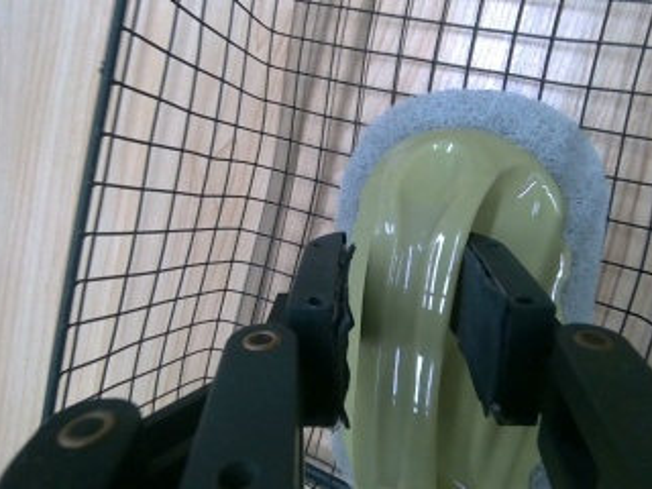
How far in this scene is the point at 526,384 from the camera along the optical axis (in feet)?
0.23

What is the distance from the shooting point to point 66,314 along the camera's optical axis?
11.8 centimetres

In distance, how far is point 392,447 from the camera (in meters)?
0.09

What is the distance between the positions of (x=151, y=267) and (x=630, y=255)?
191 millimetres

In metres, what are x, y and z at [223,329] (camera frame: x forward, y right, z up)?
(0.193, -0.044, -0.036)

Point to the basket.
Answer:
(178, 153)

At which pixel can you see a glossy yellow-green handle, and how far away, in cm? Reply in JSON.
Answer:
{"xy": [435, 235], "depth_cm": 8.8}

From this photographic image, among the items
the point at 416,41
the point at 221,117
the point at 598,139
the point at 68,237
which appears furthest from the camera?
the point at 68,237

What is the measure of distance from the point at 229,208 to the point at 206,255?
0.02m

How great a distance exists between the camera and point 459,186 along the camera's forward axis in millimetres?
91

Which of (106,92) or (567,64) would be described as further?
(567,64)

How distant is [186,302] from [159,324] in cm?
2.2

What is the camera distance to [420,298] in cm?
8.6

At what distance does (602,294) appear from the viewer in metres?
0.13

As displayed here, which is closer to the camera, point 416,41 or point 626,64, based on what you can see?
point 626,64

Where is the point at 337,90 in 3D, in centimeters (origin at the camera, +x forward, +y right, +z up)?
(16.8, 0.4, 5.9)

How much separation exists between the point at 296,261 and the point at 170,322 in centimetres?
6.2

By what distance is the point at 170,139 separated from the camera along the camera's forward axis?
0.665 ft

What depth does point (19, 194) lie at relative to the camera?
9.77 inches
